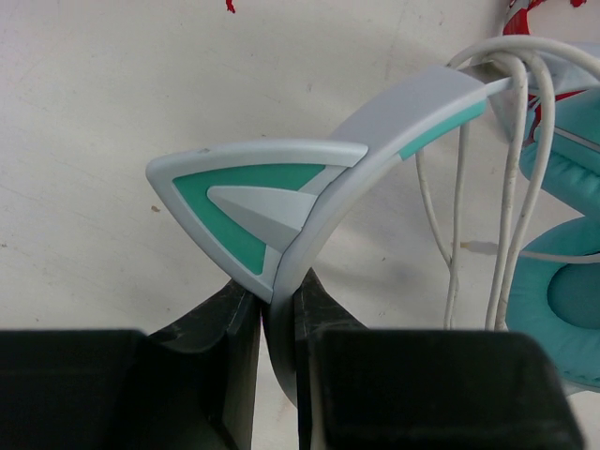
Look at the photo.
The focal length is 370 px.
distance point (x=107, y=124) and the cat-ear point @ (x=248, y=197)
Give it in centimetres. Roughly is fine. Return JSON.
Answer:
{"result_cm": 24}
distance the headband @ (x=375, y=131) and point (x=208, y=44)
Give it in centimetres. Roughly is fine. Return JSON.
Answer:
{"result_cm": 24}
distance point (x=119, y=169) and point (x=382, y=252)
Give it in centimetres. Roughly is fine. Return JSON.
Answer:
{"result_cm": 22}
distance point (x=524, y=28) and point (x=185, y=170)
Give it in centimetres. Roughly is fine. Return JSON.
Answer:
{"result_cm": 30}
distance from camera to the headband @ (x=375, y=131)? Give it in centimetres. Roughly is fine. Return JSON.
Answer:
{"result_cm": 9}
